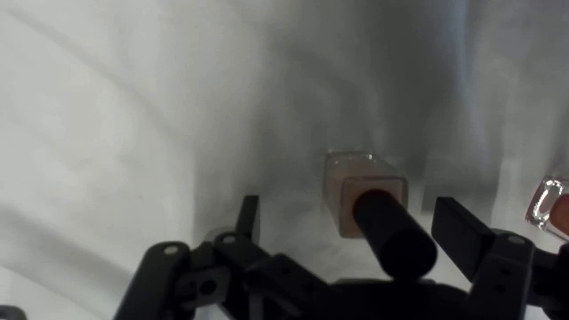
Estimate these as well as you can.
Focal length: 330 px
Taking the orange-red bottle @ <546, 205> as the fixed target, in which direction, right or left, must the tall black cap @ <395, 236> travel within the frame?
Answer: right
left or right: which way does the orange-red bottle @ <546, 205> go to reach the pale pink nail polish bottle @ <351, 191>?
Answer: left
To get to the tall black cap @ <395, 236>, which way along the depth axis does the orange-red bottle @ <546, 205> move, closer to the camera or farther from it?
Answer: closer
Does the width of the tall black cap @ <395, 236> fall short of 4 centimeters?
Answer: yes
